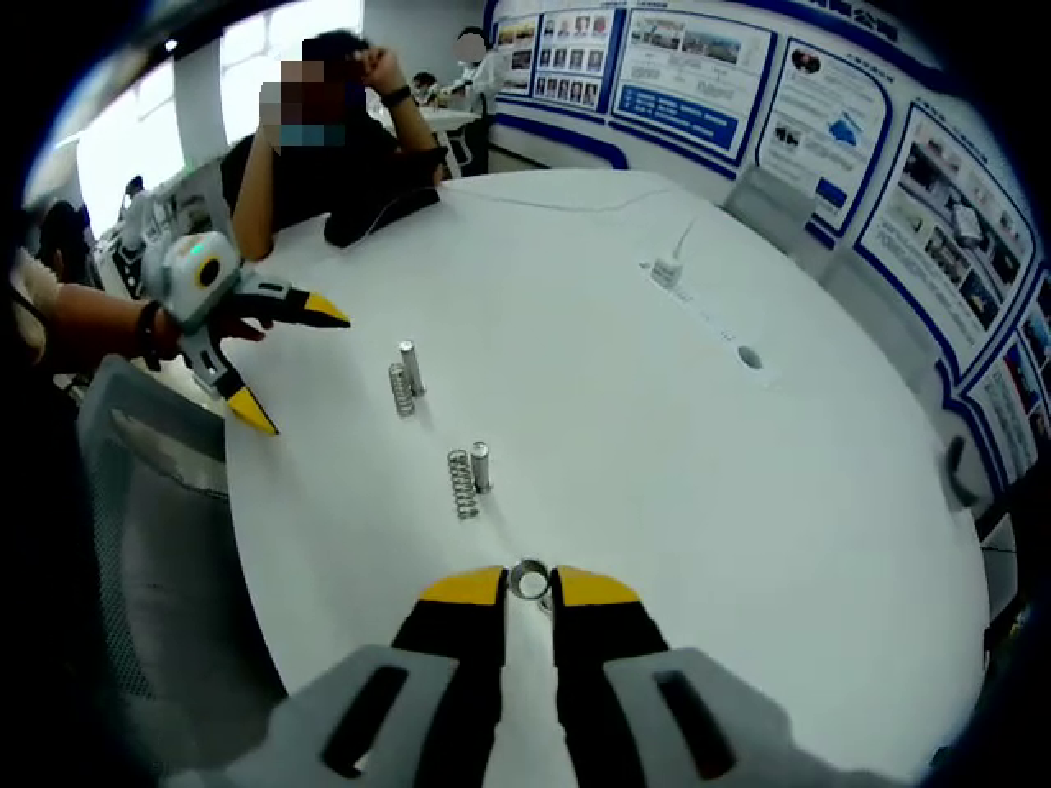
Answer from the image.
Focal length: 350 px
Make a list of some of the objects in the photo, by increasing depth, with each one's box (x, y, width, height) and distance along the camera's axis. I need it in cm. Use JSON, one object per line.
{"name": "silver metal cylinder", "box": [471, 442, 22, 50], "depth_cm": 21.2}
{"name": "metal spring", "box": [447, 450, 31, 69], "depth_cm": 25.1}
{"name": "silver metal cylinder", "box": [399, 340, 26, 56], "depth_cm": 25.7}
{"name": "metal spring", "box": [389, 363, 26, 54], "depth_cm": 30.0}
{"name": "white plug", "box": [650, 256, 33, 33], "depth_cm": 43.5}
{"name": "gray mesh chair", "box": [723, 167, 93, 89], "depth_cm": 124.0}

